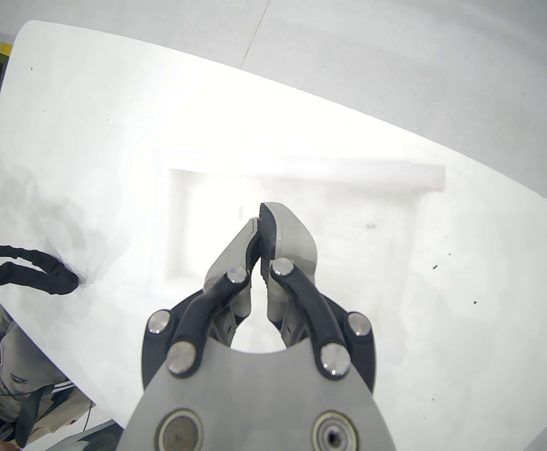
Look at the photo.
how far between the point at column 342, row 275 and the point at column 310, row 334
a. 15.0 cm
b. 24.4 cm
a
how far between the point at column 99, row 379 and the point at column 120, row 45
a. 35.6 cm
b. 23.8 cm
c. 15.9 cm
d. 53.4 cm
d
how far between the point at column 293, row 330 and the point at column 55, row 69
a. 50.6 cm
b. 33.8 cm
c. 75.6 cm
a
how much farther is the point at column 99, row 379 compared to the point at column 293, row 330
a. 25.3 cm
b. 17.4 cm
a
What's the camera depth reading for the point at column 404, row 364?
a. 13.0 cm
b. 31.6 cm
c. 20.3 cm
c
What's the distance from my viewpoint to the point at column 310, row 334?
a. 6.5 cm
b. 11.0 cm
a
